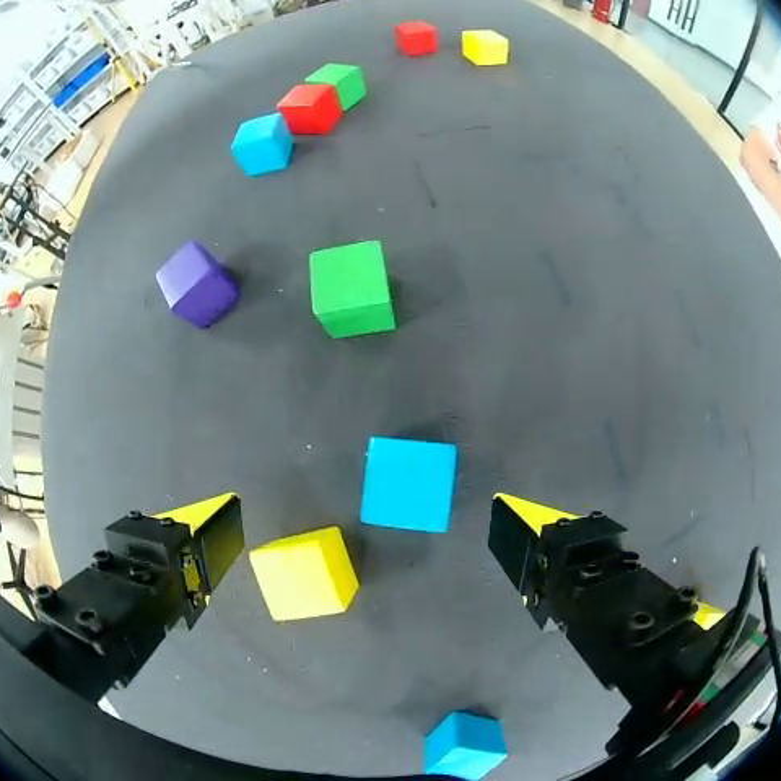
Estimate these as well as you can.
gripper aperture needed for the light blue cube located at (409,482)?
It's about 0.031 meters across.

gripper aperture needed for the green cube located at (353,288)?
It's about 0.031 meters across.

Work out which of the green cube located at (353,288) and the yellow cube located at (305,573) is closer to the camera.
The yellow cube.

